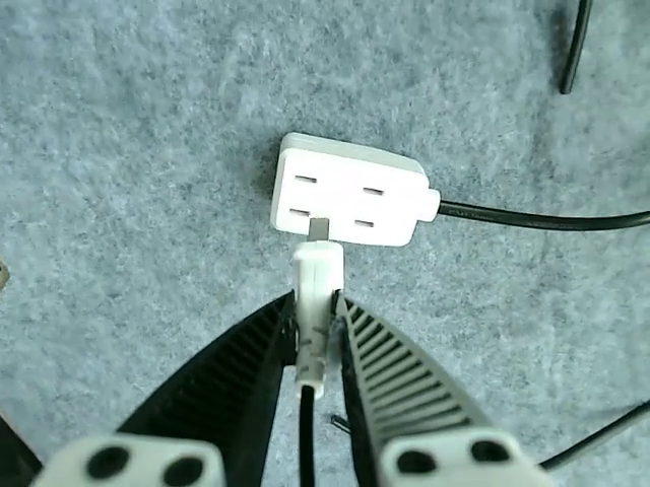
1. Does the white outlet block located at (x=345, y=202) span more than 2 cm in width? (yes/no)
Yes.
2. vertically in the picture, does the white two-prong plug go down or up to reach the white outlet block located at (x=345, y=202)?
Up.
